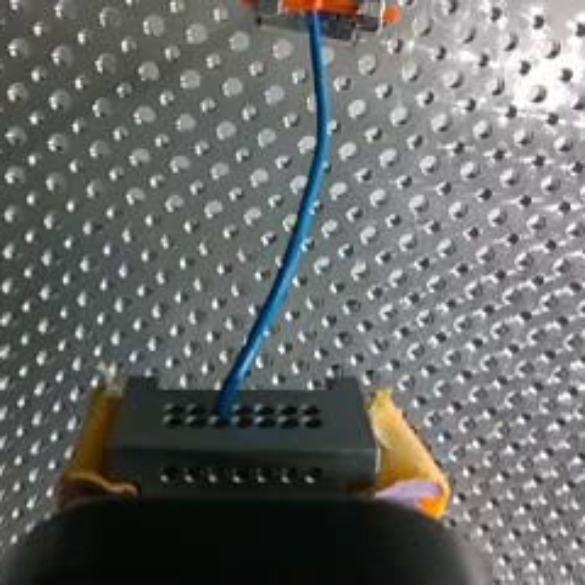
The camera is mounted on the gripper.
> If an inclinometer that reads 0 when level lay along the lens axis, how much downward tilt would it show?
67°
